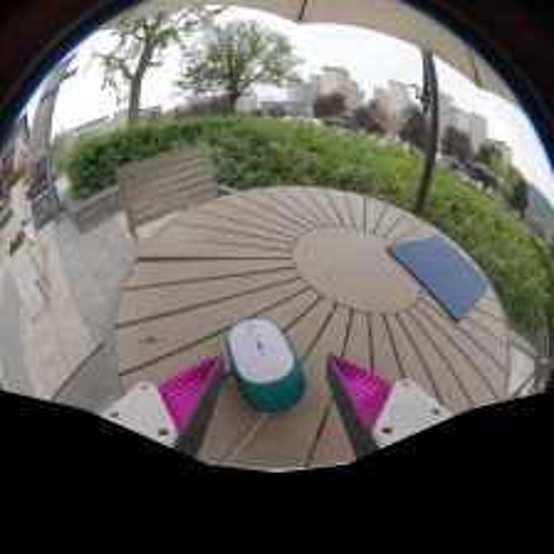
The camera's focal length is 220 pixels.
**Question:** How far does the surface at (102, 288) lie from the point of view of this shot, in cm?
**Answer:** 122.0

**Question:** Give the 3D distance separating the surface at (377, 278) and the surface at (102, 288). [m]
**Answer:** 1.728

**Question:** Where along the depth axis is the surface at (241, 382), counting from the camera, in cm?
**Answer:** 16.0

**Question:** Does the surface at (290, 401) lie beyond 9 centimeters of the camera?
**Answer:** Yep.

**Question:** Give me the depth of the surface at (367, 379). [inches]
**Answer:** 4.4

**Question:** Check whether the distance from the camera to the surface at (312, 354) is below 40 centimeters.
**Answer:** Yep.

